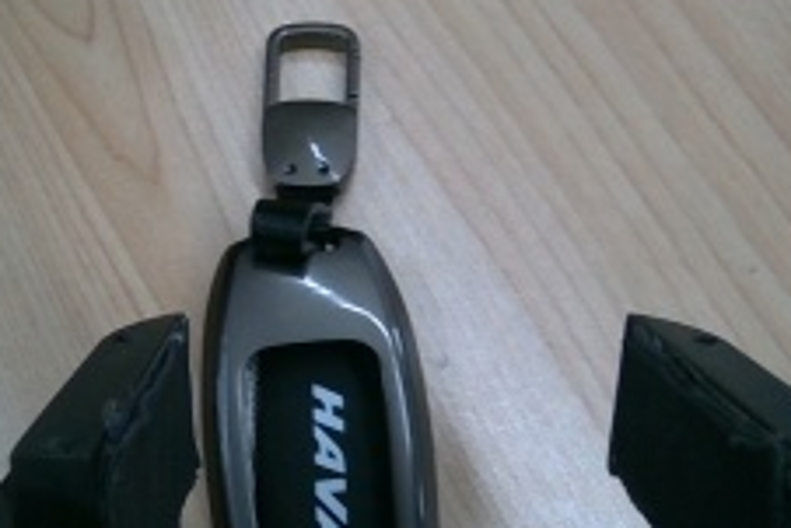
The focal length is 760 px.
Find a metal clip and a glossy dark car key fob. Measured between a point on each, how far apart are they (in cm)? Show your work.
Metal clip: pixel (309, 127), depth ≈ 16.0 cm
Glossy dark car key fob: pixel (316, 400), depth ≈ 14.1 cm
Difference across the image ≈ 5.5 cm
Depth difference = 16.0 - 14.1 = 1.9 cm
Distance = √(difference across the image² + depth difference²) = √(5.5² + 1.9²) = 5.8 cm
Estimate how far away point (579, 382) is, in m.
0.157
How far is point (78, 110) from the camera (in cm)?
17.0
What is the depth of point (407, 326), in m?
0.145
